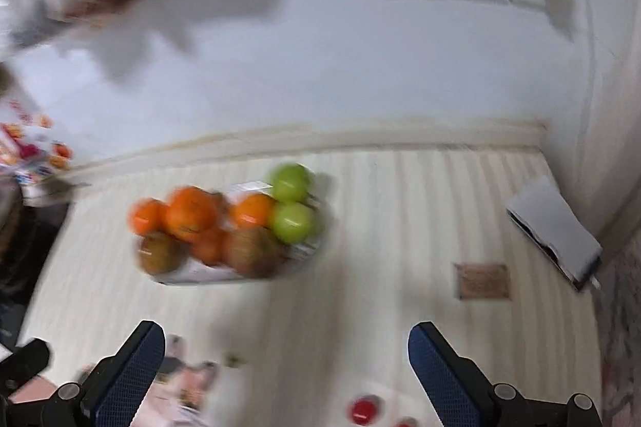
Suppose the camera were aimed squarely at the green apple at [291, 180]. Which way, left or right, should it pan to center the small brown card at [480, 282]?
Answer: right
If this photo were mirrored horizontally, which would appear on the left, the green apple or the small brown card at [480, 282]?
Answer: the small brown card
